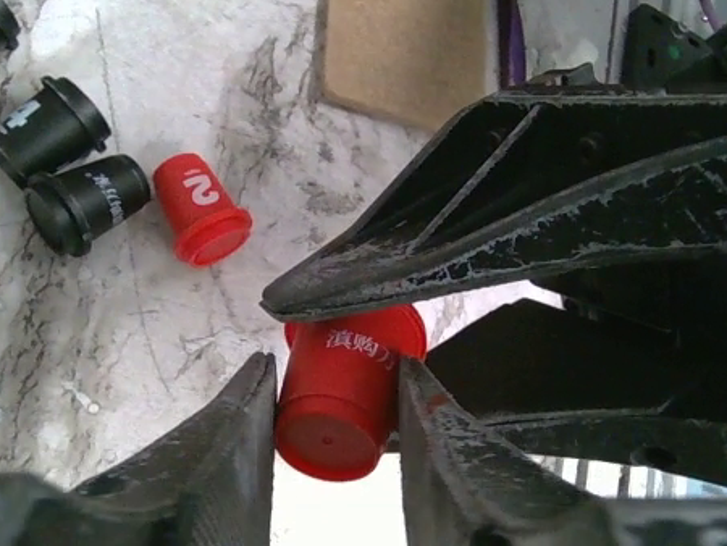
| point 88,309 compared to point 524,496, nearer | Point 524,496. |
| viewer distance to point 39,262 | 260 millimeters. |
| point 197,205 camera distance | 263 millimeters. |
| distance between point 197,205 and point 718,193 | 201 millimeters. |
